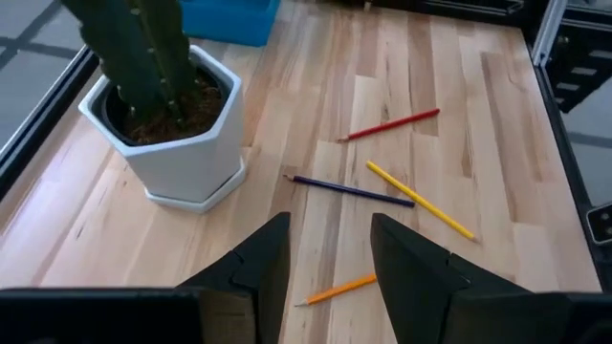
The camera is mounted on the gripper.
The lateral offset of the orange pencil at [358, 283] from the gripper fingertips is 4.6 cm to the right.
With respect to the gripper tips, the lateral displacement of the dark pencil at [300, 180] is 2.1 cm to the left.
In the end effector frame, the vertical misalignment between the approach axis and the orange pencil at [358, 283] is 18.1 cm down.
